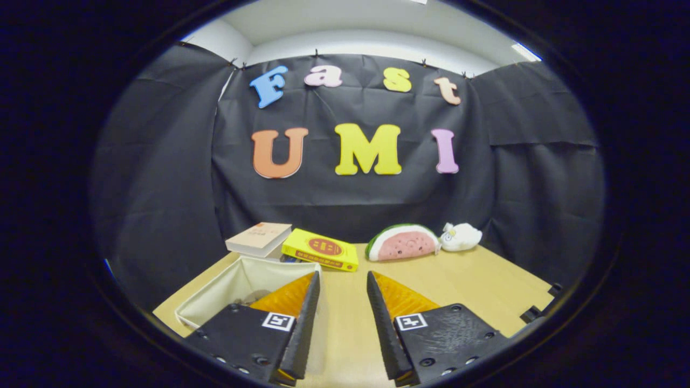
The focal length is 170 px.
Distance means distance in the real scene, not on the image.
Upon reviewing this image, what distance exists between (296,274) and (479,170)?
115.4 centimetres

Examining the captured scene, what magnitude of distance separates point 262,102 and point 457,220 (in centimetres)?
151.5

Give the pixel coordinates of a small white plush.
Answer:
[461, 236]

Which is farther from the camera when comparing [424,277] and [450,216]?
[450,216]

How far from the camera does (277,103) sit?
859mm

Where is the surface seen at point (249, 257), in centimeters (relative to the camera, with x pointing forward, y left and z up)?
(30.4, 21.4, -14.9)

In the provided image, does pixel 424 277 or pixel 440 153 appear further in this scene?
pixel 440 153

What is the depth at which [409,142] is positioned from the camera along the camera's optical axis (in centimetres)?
89.2

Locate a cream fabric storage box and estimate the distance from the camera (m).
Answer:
(237, 280), 0.269 m

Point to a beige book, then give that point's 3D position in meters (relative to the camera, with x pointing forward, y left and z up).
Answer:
[259, 238], at (0.530, 0.317, -0.167)

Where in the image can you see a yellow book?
(321,249)

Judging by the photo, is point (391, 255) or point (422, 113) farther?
point (422, 113)

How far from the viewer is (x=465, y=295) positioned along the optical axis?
32.4 centimetres

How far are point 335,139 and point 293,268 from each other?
2.558 feet

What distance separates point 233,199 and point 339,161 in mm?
676

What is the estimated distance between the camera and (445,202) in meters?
0.929

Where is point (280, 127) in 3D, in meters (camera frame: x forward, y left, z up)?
(0.881, 0.409, 0.467)

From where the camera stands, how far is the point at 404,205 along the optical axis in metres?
0.916

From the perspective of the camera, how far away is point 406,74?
846 millimetres

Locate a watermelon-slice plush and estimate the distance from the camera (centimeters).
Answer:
(403, 243), 59.1 centimeters

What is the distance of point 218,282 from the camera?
21.0 centimetres

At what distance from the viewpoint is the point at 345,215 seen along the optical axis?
0.910 metres
